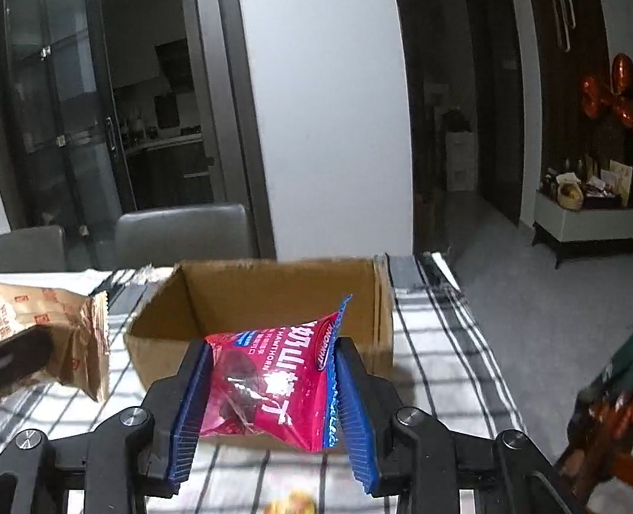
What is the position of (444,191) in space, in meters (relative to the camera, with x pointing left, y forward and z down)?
(-1.255, 3.387, -0.623)

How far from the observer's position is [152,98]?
134.06 inches

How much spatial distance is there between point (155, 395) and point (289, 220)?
1.453 meters

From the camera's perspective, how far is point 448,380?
16.18 inches

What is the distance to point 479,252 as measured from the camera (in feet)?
7.450

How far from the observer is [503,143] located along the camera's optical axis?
2.664 meters

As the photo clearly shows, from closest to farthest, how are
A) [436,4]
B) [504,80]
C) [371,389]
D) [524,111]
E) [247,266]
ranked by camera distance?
[371,389] < [247,266] < [524,111] < [504,80] < [436,4]

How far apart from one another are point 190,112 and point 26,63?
2271mm

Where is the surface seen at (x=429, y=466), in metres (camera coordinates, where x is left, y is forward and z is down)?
(-0.024, 0.064, 0.042)

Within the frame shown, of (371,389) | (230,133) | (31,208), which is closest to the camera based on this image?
(371,389)

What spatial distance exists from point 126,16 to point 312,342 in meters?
4.144

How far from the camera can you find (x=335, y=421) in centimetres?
10.3

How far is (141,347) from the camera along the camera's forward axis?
28.3 cm

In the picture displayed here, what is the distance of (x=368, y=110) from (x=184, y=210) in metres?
0.845

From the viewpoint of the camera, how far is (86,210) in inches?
65.13

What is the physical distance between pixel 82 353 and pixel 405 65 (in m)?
1.403

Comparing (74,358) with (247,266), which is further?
(247,266)

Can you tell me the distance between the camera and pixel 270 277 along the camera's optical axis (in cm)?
40.4

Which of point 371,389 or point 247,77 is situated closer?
point 371,389

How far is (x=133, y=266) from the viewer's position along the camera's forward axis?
795 mm

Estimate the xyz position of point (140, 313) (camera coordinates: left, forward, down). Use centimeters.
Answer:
(16.7, 31.9, 5.6)

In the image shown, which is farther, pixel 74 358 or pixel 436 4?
pixel 436 4

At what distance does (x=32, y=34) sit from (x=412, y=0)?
322.7cm
